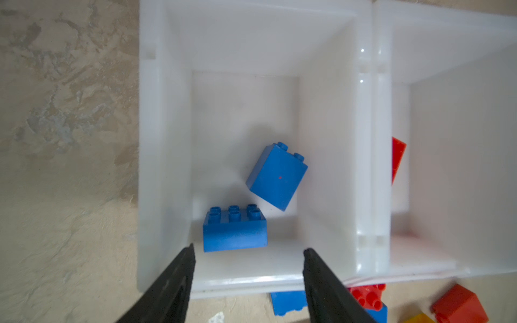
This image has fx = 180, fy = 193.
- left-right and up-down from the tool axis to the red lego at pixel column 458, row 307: 0.21 meters right and 0.12 meters down
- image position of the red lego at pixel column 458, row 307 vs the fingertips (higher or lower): lower
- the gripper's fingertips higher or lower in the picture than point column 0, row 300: higher
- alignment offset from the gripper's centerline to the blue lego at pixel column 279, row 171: 0.02 meters right and 0.02 meters up
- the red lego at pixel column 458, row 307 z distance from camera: 0.18 meters
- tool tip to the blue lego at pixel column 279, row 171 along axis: 0.06 meters
